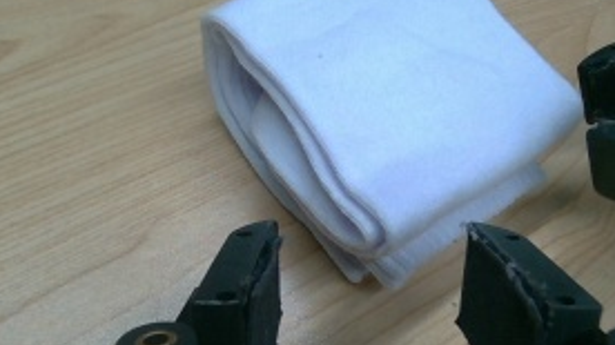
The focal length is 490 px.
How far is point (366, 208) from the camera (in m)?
0.111
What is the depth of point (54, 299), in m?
0.121
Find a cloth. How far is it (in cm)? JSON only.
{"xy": [395, 105], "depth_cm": 12.6}
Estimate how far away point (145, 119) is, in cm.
15.7
